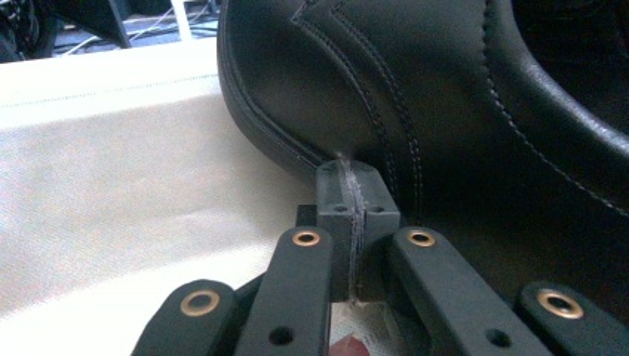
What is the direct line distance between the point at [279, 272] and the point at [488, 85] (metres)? 0.065m
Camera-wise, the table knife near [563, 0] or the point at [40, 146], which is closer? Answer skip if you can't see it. skip
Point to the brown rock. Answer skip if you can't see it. skip
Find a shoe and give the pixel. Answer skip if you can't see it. [447, 97]
